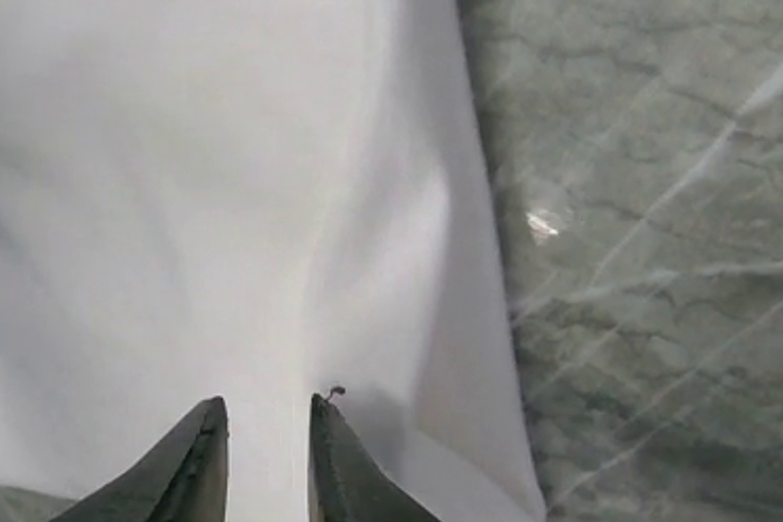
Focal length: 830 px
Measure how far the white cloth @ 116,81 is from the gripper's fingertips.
10.1 centimeters
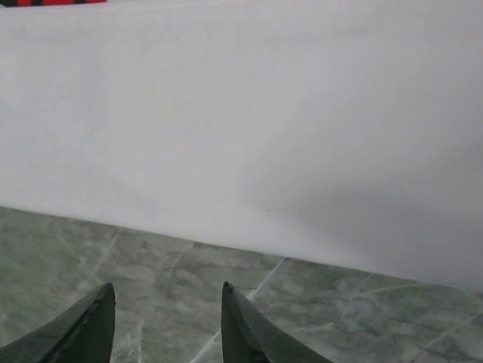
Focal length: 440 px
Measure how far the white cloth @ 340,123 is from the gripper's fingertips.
10.0 centimeters
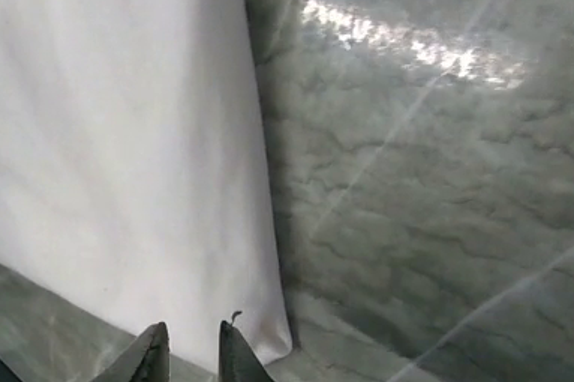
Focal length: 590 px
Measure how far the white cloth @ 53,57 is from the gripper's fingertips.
8.8 centimeters
